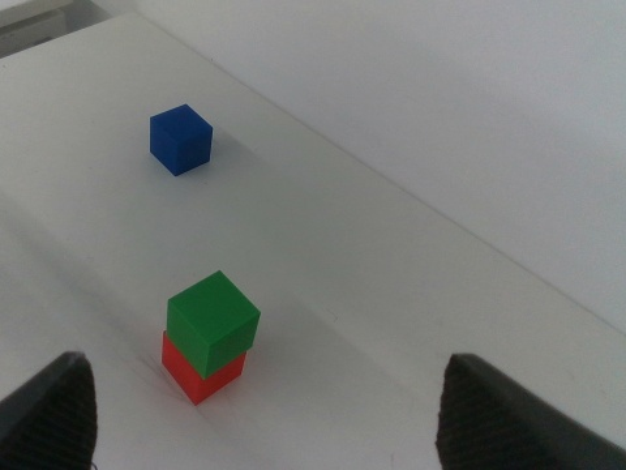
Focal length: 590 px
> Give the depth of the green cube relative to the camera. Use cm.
approximately 42.6 cm
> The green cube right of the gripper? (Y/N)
N
